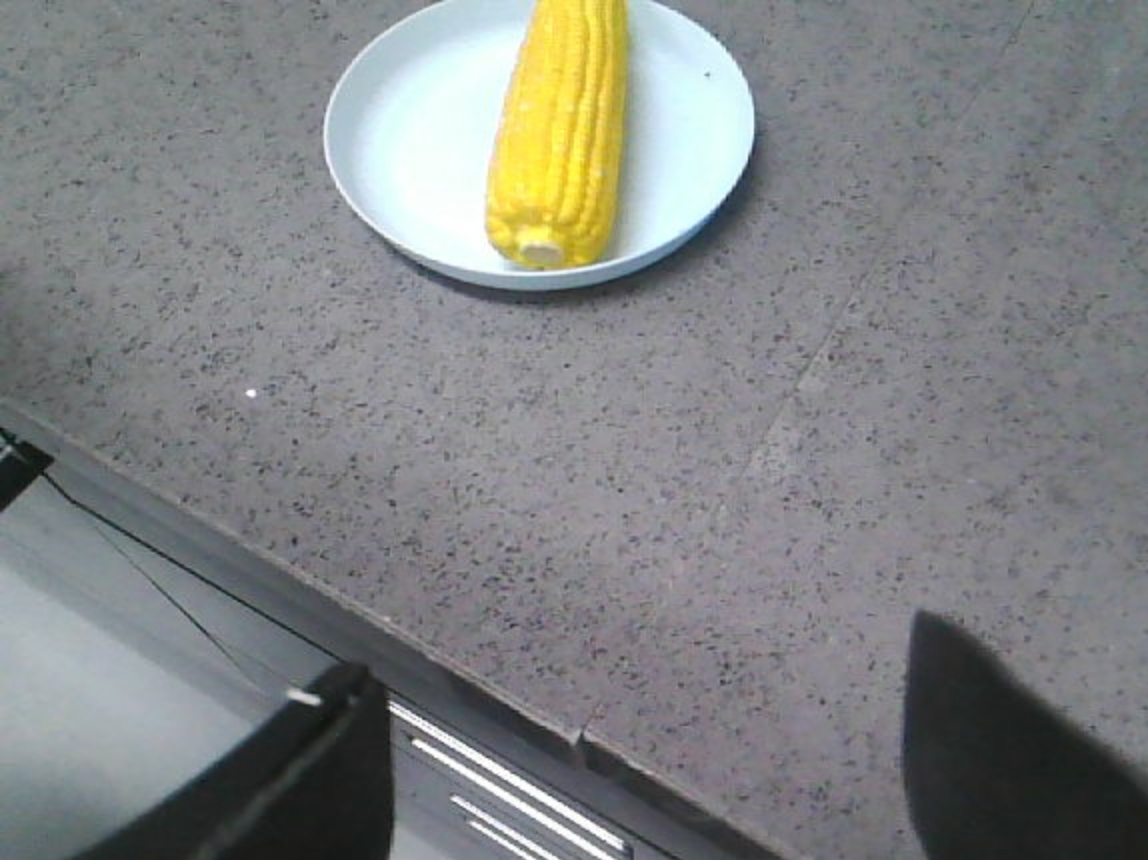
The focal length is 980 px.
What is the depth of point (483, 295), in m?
0.399
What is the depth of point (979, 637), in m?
0.324
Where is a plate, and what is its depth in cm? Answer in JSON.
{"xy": [415, 105], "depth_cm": 45.2}
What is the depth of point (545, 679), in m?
0.316
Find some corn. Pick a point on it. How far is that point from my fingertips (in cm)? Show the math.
Where the fingertips would meet: at (658, 727), depth ≈ 11.7 cm
Corn: at (557, 149), depth ≈ 37.5 cm
Forward = object depth − fingertip depth = 37.5 − 11.7 = 25.8 cm
Right of the fingertips ≈ -3.2 cm
Down from the fingertips ≈ -14.9 cm
Distance = √(forward² + right² + down²) = √(25.8² + (-3.2)² + (-14.9)²) = 30.0 cm
